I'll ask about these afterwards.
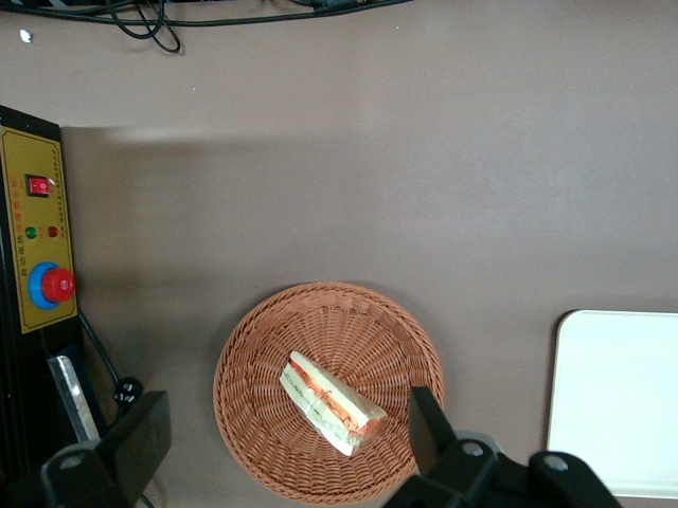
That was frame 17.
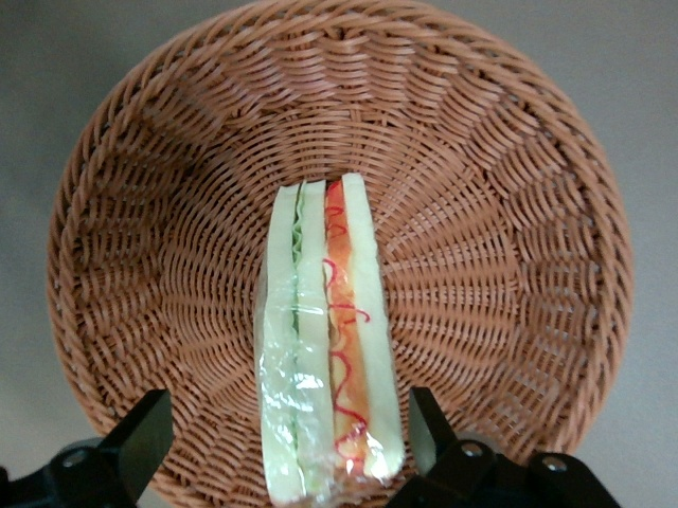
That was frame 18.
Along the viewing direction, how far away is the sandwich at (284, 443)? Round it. The camera is 14 cm from the sandwich at (284, 443).
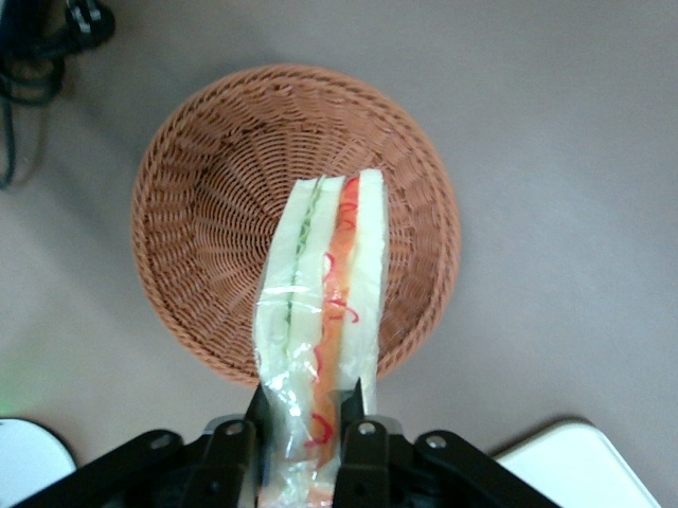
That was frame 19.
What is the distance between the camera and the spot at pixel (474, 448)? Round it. I'd say 11 cm.
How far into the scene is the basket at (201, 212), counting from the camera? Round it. Close to 41 cm.
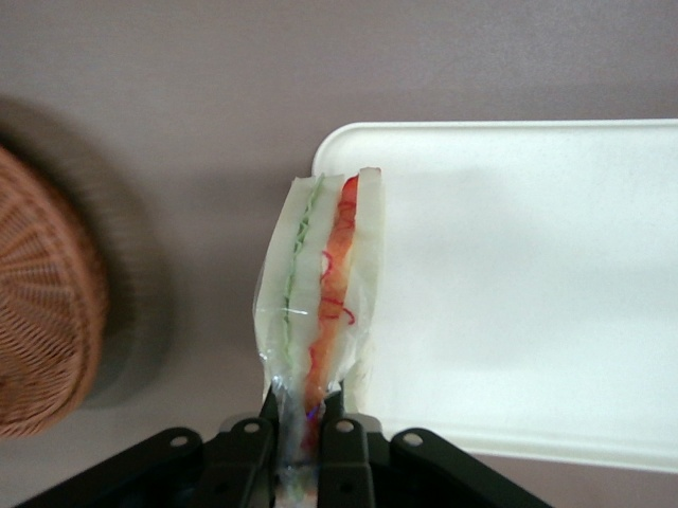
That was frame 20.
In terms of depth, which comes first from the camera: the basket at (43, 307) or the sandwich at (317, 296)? Looks like the sandwich.
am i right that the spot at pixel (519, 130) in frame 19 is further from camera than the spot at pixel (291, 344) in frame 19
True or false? true
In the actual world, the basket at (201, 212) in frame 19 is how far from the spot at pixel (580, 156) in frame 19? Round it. Around 35 cm, point to point.
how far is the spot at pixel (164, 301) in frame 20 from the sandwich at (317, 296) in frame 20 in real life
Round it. Roughly 26 cm in a straight line.
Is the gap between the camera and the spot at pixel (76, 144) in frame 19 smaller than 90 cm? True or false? true
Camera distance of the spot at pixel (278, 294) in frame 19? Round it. 14 cm or so.
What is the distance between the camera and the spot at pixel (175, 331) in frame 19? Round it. It's 39 cm away.
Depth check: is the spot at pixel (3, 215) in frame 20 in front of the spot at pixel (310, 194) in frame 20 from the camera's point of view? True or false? false
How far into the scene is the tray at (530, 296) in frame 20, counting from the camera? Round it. The depth is 30 cm.
